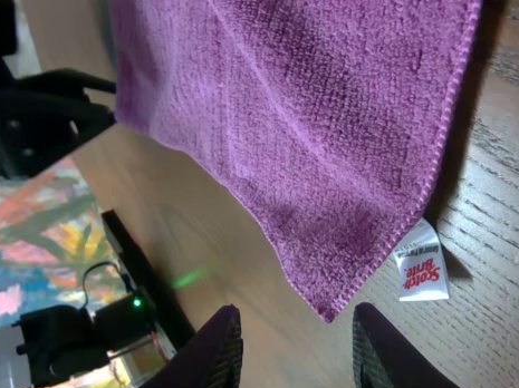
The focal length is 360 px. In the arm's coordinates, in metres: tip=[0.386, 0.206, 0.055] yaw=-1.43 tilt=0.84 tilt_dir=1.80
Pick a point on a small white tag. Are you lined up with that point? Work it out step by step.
Small white tag: pixel (419, 250)
Where the gripper would land, going straight down: (423, 238)
Offset right in the image ≈ -0.001 m
Offset up in the image ≈ -0.007 m
Image right, in the arm's axes = (cos(yaw), sin(yaw)) = (cos(-1.43), sin(-1.43)) = (0.140, -0.990)
Image up, in the arm's axes = (-sin(yaw), cos(yaw)) = (0.990, 0.140)
Move = offset right × image right + offset up × image up = -0.001 × (0.140, -0.990) + (-0.007) × (0.990, 0.140) = (-0.007, 0.000) m
Target = tip + move = (0.386, 0.206) + (-0.007, 0.000) = (0.379, 0.206) m
Distance to move = √((-0.007)² + 0.000²) = 0.007 m
Lined up (within 0.02 m)? 0.007 < 0.02, so yes
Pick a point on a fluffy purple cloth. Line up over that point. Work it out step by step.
Fluffy purple cloth: pixel (297, 89)
Where the gripper would land, going straight down: (423, 238)
Offset right in the image ≈ -0.059 m
Offset up in the image ≈ 0.046 m
Image right, in the arm's axes = (cos(yaw), sin(yaw)) = (cos(-1.43), sin(-1.43)) = (0.140, -0.990)
Image up, in the arm's axes = (-sin(yaw), cos(yaw)) = (0.990, 0.140)
Move = offset right × image right + offset up × image up = -0.059 × (0.140, -0.990) + 0.046 × (0.990, 0.140) = (0.037, 0.065) m
Target = tip + move = (0.386, 0.206) + (0.037, 0.065) = (0.423, 0.271) m
Distance to move = √(0.037² + 0.065²) = 0.075 m
Lined up before the move (within 0.02 m)? 0.075 ≥ 0.02, so no
